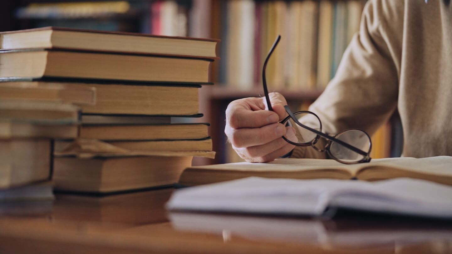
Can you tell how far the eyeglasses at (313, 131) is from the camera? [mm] 982 millimetres
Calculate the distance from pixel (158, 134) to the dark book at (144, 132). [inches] 0.8 inches
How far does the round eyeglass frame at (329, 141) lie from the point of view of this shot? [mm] 1018 millimetres
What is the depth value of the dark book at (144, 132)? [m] 0.925 metres
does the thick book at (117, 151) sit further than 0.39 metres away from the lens yes
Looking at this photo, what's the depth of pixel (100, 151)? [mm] 856 millimetres
